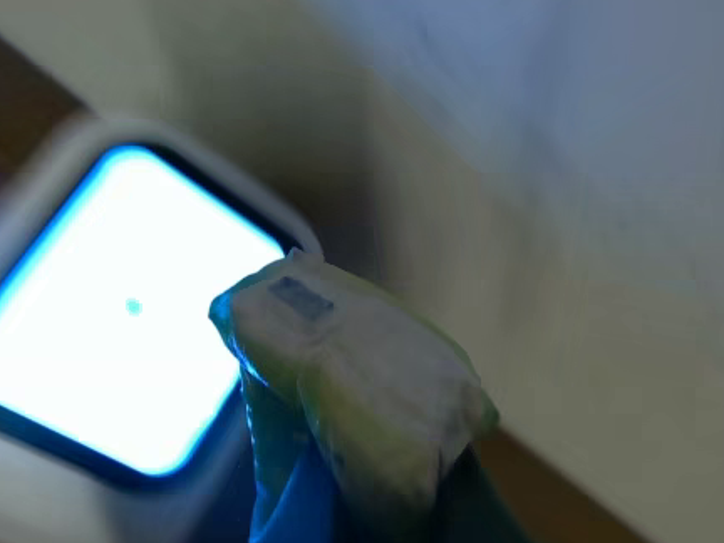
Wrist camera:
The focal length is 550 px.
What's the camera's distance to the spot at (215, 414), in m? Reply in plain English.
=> The camera depth at the spot at (215, 414) is 0.157 meters.
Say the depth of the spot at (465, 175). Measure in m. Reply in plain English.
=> The distance from the camera to the spot at (465, 175) is 0.198 meters.
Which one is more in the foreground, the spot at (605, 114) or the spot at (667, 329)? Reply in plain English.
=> Of the spot at (605, 114) and the spot at (667, 329), the camera is closer to the spot at (605, 114).
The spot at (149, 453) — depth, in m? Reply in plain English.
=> The distance from the camera to the spot at (149, 453) comes out to 0.149 meters.
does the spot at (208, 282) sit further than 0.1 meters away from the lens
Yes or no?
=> Yes
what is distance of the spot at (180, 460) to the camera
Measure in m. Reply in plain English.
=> The picture puts the spot at (180, 460) at a depth of 0.152 meters.
